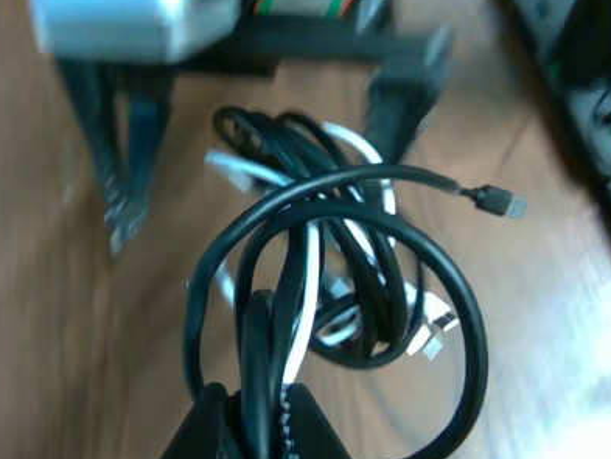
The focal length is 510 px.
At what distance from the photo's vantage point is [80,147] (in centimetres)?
47.9

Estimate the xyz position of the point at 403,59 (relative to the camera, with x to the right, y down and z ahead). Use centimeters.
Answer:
(3.0, -5.2, 15.9)

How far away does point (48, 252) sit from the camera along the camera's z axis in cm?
44.2

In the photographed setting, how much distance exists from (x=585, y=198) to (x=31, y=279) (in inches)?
18.25

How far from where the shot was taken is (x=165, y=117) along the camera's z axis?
0.236 m

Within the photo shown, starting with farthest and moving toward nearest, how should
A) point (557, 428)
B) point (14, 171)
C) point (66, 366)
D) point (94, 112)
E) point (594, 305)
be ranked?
point (14, 171), point (66, 366), point (594, 305), point (557, 428), point (94, 112)

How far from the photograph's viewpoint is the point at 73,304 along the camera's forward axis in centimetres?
42.0

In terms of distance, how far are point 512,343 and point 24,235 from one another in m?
0.424

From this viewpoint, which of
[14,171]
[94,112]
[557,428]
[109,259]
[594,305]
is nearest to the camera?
[94,112]

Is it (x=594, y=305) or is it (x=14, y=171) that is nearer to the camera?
(x=594, y=305)

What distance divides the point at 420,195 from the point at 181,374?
238 millimetres

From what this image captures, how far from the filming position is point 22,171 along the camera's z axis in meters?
0.478

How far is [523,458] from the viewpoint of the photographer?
343 mm

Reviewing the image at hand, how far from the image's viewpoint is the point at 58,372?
400mm

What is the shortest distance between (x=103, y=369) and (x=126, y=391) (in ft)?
0.093

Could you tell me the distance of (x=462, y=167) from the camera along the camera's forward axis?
421 millimetres

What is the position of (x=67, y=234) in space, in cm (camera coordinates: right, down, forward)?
(-21.9, 0.4, 44.6)

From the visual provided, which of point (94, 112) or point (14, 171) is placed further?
point (14, 171)

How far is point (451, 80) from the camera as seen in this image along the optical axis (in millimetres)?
451

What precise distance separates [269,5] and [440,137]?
29.4cm

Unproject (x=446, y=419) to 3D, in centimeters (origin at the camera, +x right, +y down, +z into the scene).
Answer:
(9.6, 13.1, 35.6)

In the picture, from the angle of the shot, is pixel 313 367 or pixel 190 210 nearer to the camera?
pixel 313 367

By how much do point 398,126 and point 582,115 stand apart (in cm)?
29.2
